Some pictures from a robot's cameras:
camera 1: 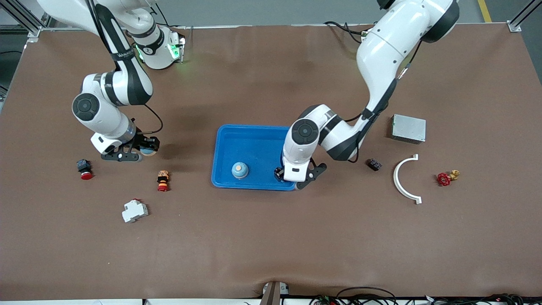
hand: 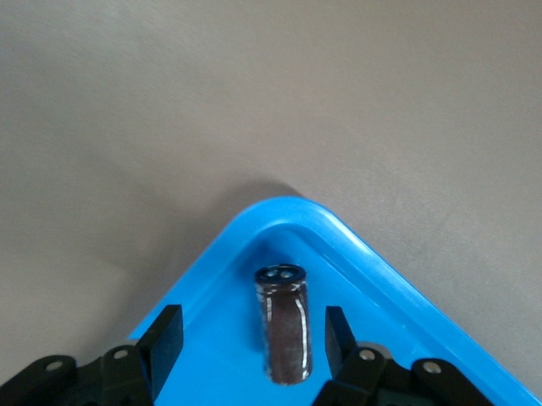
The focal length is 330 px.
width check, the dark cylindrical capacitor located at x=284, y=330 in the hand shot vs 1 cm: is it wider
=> yes
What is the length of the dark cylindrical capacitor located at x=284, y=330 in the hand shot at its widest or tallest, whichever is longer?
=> roughly 6.3 cm
